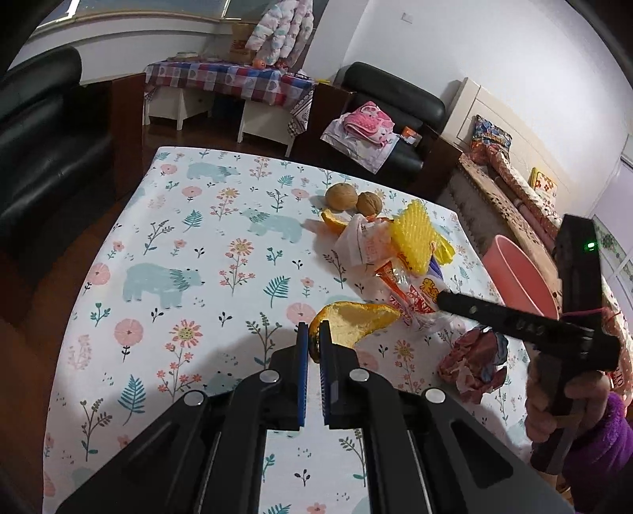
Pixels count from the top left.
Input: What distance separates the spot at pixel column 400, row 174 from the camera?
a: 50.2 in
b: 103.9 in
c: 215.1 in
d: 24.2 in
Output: a
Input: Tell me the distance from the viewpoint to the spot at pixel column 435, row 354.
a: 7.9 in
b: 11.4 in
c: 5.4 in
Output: a
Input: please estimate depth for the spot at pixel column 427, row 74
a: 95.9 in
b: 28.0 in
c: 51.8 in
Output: c
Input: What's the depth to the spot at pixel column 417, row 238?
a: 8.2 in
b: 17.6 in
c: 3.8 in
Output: a
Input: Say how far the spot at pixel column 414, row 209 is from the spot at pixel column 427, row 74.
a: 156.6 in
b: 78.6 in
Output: b
